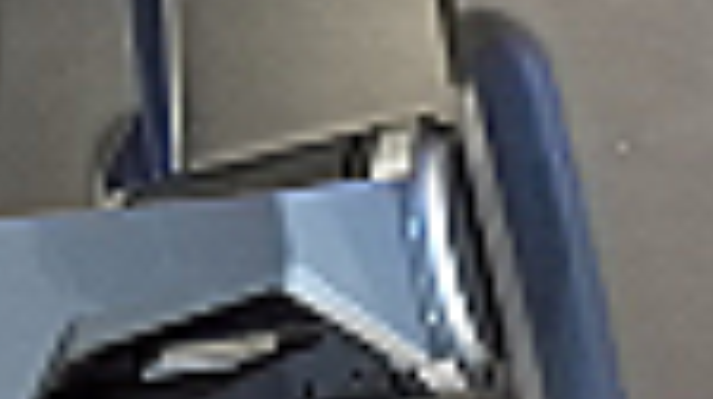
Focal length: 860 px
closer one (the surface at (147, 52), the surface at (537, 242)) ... the surface at (537, 242)
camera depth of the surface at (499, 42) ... 42 cm
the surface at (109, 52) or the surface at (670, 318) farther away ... the surface at (109, 52)
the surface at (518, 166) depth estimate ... 40 cm
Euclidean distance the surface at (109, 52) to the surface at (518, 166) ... 27 cm
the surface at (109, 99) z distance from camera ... 52 cm
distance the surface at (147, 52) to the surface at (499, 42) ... 22 cm
